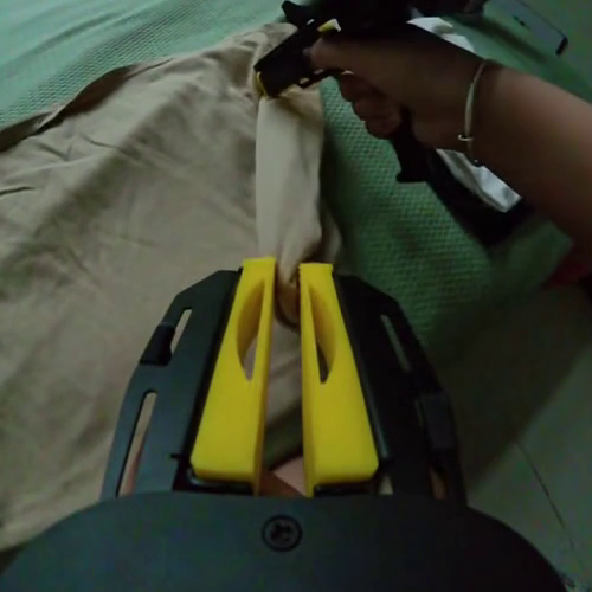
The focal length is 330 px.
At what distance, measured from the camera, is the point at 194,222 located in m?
0.330

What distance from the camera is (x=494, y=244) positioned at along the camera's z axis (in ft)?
1.289

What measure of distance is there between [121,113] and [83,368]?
0.314 metres

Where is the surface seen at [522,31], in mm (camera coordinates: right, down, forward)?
(770, -875, 731)

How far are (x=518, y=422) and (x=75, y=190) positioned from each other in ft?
4.706

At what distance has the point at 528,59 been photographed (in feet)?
2.136

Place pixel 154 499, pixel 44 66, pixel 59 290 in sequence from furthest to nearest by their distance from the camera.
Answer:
pixel 44 66
pixel 59 290
pixel 154 499

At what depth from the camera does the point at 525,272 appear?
430 mm

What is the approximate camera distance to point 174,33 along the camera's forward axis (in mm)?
428

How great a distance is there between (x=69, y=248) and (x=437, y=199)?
1.422ft

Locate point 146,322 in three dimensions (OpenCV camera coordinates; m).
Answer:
(-0.140, 0.025, 0.289)

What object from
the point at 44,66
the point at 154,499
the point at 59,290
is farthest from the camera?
the point at 44,66

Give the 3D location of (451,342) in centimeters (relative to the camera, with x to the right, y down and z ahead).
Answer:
(19.6, 5.9, 38.8)

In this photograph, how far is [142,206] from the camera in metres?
0.322

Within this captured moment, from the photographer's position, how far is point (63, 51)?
14.87 inches

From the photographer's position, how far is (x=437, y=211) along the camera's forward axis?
388 mm

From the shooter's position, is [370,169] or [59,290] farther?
[370,169]

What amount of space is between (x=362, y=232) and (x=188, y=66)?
33.4 centimetres

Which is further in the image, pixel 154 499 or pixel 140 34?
pixel 140 34

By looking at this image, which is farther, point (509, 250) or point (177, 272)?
point (509, 250)

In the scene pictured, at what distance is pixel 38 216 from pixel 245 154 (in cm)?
24.8

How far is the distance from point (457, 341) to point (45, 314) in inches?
18.39

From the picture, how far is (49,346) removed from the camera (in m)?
0.257
